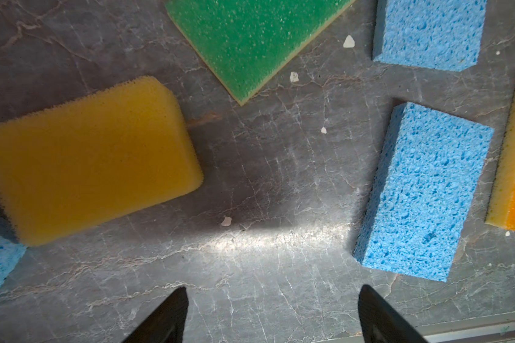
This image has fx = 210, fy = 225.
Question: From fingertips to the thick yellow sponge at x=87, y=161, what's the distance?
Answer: I'd put it at 0.129m.

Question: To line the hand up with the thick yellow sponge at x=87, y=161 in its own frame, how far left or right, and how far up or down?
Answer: It's 0.110m left and 0.042m up.

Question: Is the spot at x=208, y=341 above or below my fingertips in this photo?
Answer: The spot at x=208, y=341 appears below the fingertips in the photo.

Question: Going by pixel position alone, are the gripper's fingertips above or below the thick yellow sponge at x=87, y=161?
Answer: The gripper's fingertips appear below the thick yellow sponge at x=87, y=161 in the photo.

